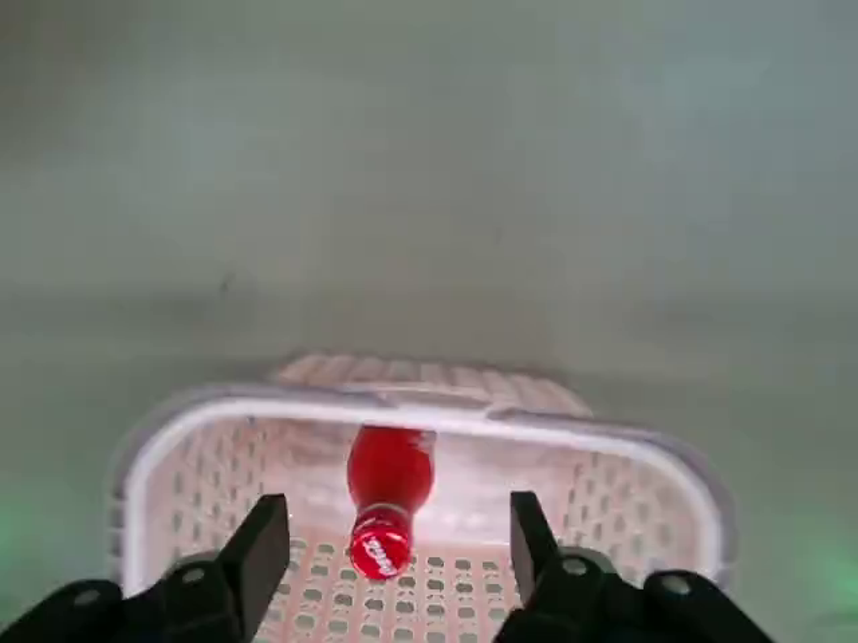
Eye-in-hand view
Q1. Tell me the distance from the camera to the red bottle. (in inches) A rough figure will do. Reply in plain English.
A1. The camera is 12 inches from the red bottle.

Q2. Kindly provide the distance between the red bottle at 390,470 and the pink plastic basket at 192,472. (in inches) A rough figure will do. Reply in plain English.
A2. That's roughly 4 inches.

